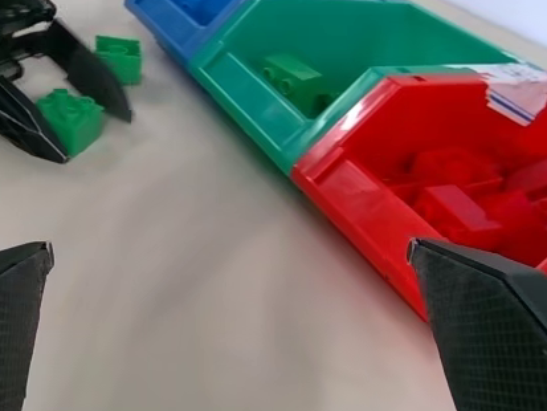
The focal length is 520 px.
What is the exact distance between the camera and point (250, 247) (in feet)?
0.815

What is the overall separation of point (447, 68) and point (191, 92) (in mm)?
166

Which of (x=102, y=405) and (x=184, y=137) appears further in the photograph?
(x=184, y=137)

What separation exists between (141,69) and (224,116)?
0.211ft

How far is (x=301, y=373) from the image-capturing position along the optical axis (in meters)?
0.198

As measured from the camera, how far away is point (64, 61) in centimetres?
31.7

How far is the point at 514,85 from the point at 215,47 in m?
0.174

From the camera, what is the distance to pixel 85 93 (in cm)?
31.4

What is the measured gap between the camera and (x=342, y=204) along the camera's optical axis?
0.824 ft

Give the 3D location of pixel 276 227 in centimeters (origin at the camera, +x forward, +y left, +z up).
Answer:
(26.6, -0.1, -1.1)

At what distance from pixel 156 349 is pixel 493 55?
0.290 meters

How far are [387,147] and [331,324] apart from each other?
10.2cm

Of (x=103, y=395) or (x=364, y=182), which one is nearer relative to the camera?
(x=103, y=395)

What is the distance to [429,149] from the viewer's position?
29.9cm

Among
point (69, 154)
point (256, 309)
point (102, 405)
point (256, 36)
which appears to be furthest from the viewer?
point (256, 36)

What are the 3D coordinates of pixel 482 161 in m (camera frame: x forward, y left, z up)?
(0.317, -0.119, 0.025)

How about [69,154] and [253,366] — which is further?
[69,154]

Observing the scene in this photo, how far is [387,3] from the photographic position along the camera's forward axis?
392mm

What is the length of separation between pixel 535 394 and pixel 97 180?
22.9 centimetres

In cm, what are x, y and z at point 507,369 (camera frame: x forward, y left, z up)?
(7.6, -3.2, -2.3)

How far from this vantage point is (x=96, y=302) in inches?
7.82

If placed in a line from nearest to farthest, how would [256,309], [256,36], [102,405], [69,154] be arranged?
[102,405] < [256,309] < [69,154] < [256,36]

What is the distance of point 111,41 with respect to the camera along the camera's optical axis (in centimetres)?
35.0
